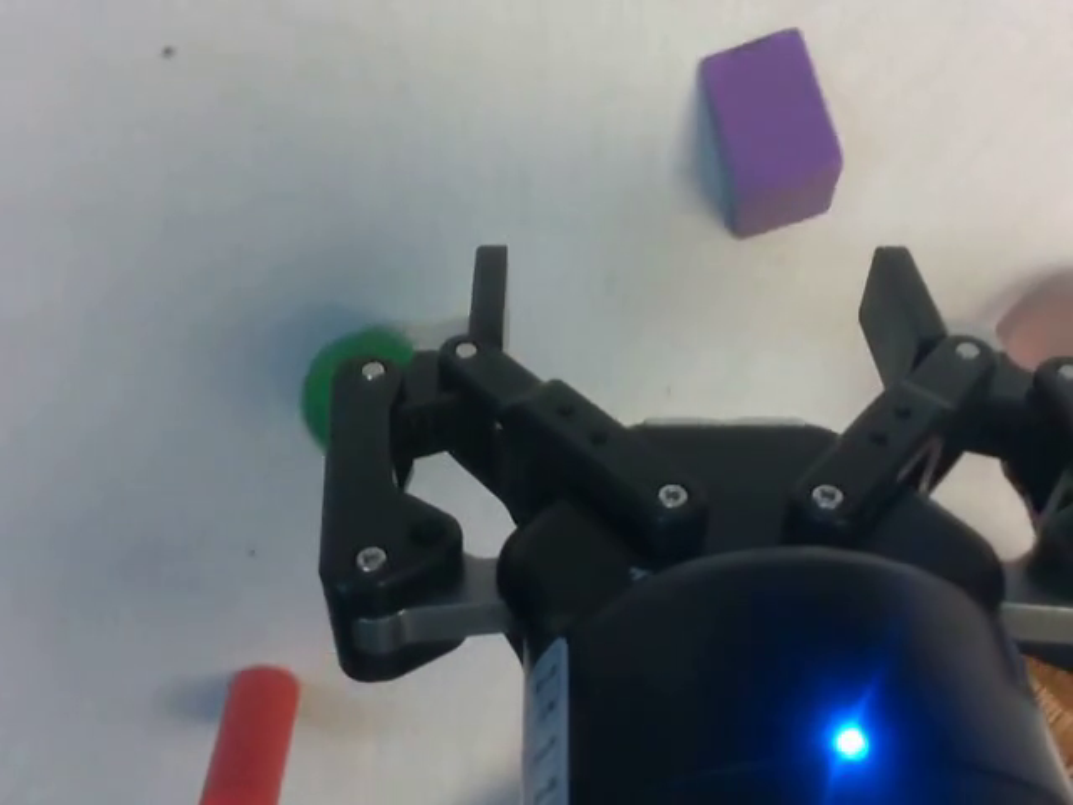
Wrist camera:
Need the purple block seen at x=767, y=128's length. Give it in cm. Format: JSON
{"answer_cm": 5.4}
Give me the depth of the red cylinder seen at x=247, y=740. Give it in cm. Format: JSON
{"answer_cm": 39.8}
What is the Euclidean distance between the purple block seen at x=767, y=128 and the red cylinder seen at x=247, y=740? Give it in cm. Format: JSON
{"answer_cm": 29.4}
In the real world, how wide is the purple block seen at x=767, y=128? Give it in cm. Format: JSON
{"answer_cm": 2.9}
